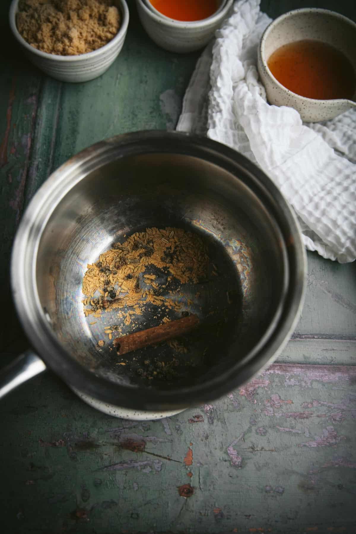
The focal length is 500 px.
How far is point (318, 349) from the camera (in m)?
0.411
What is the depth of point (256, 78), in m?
0.428
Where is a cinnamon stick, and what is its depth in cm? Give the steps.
Location: (155, 335)
Edges: (114, 345), (198, 320)
Size in the image = √((198 - 114)² + (345 - 320)²) = 88 px
Actual size ≈ 6.8 cm
Distance = focal length · actual size / size in the image = 500 · 6.8 / 88 = 38.6 cm
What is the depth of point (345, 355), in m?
0.410
